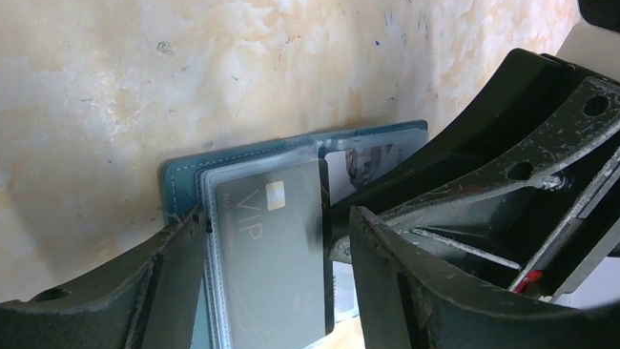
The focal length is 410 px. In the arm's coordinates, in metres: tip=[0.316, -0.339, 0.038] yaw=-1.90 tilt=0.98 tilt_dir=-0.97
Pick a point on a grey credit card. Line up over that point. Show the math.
Grey credit card: pixel (277, 267)
Where the gripper would land: (252, 208)
Offset right in the image ≈ 0.012 m
Offset up in the image ≈ -0.026 m
Image right, in the arm's axes = (cos(yaw), sin(yaw)) = (cos(-1.90), sin(-1.90)) = (-0.323, -0.946)
Image up, in the arm's axes = (-sin(yaw), cos(yaw)) = (0.946, -0.323)
Move = offset right * image right + offset up * image up = 0.012 * (-0.323, -0.946) + (-0.026) * (0.946, -0.323) = (-0.028, -0.003) m
Goal = tip + move = (0.316, -0.339) + (-0.028, -0.003) = (0.288, -0.342) m
Length of the move = sqrt((-0.028)^2 + (-0.003)^2) = 0.028 m
Lined up before moving (within 0.02 m)? 0.028 >= 0.02, so no
